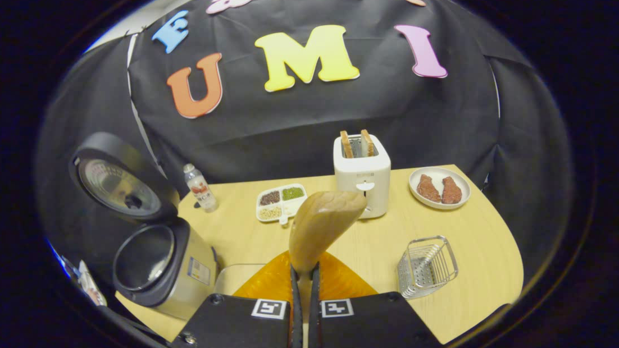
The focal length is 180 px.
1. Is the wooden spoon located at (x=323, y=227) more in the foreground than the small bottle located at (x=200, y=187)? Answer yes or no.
yes
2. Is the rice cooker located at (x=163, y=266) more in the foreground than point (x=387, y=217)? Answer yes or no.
yes
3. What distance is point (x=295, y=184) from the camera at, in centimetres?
around 60.1 centimetres
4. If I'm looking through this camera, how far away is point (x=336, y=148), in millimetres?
around 455 millimetres
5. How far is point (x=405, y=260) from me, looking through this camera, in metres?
around 0.239 metres
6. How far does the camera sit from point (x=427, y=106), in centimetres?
around 55.2 centimetres
